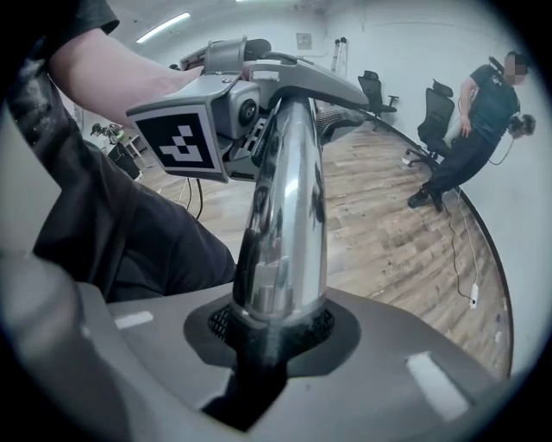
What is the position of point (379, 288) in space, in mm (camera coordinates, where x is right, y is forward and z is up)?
(660, 628, -450)

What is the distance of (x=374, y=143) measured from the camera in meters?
1.519

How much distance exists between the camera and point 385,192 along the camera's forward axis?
3.358 feet

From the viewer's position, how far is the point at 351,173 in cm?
120.7

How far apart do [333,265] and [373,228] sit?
450 millimetres

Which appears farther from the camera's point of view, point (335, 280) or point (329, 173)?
point (329, 173)

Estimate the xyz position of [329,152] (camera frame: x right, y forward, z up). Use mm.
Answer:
(669, 1450, 800)

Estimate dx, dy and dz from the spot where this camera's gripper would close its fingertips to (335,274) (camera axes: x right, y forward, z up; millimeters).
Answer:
(383, 629, -303)

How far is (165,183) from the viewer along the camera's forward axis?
63.72 inches

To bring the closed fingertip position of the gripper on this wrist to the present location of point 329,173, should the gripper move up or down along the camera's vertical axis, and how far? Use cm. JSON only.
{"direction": "up", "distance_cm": 49.0}

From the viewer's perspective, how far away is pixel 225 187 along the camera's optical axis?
130.5cm

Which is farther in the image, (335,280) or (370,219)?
(370,219)

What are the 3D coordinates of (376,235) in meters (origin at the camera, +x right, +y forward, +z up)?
(0.754, 0.822, -0.134)

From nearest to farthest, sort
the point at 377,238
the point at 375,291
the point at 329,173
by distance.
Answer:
the point at 375,291
the point at 377,238
the point at 329,173

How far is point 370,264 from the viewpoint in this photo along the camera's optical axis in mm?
724

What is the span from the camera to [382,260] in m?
0.719

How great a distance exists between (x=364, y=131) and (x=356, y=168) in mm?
1286

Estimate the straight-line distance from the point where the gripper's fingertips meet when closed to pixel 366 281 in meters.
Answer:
0.884

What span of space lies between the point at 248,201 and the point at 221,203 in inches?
11.06

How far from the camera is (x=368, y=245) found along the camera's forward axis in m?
0.793

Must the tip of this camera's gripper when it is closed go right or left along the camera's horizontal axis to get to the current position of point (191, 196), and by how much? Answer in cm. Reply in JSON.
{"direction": "left", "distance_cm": 93.7}

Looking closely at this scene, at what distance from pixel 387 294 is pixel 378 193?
2.834ft

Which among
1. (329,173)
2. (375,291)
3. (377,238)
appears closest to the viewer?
(375,291)

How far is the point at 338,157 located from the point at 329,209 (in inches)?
31.79

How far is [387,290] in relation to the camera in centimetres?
60.9

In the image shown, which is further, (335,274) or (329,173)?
(329,173)

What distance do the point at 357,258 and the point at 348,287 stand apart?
0.652 ft
